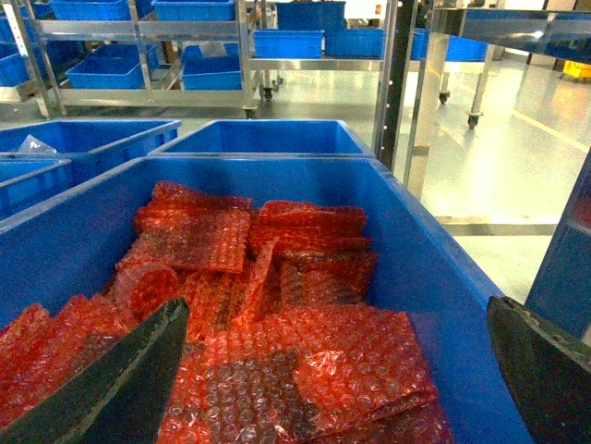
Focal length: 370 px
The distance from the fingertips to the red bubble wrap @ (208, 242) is 347 millimetres.
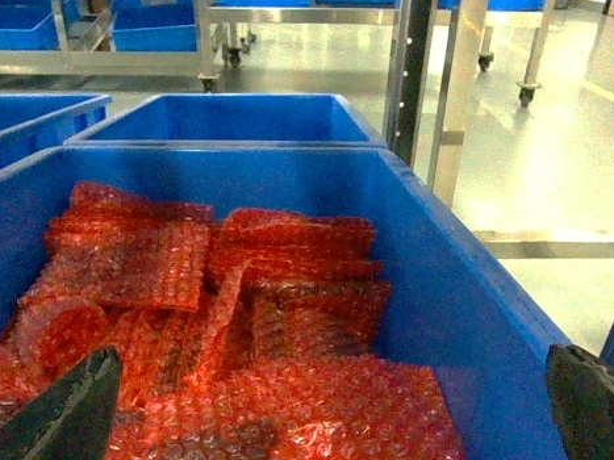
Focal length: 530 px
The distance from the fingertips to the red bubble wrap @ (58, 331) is 282 millimetres.
